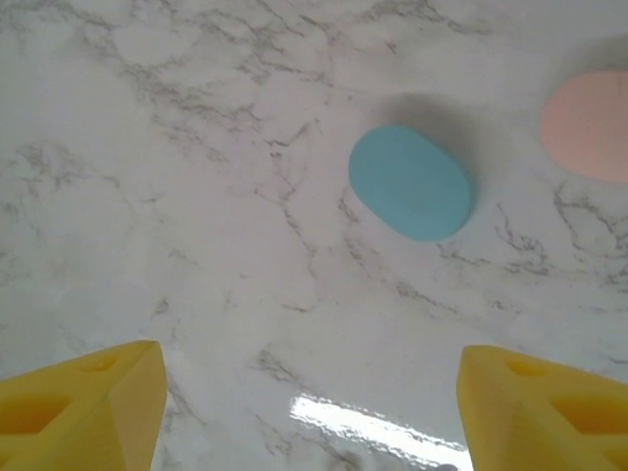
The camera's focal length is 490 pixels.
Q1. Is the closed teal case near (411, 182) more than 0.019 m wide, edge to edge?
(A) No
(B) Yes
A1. B

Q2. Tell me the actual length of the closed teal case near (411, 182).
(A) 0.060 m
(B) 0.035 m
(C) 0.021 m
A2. A

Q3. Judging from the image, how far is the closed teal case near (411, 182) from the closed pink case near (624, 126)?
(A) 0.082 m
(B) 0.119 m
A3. A

